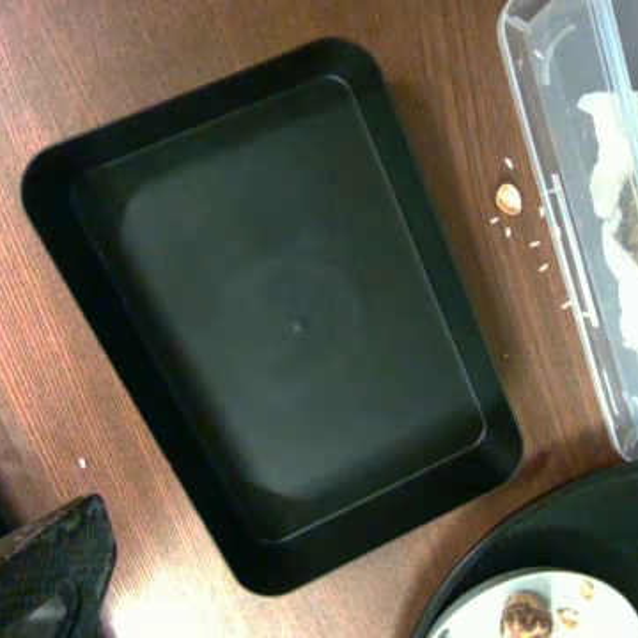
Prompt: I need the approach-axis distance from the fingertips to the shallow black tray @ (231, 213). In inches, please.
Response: It's 9.9 inches.

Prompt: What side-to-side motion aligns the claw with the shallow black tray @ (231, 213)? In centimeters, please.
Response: Roughly 9.5 centimeters left for the shallow black tray @ (231, 213).

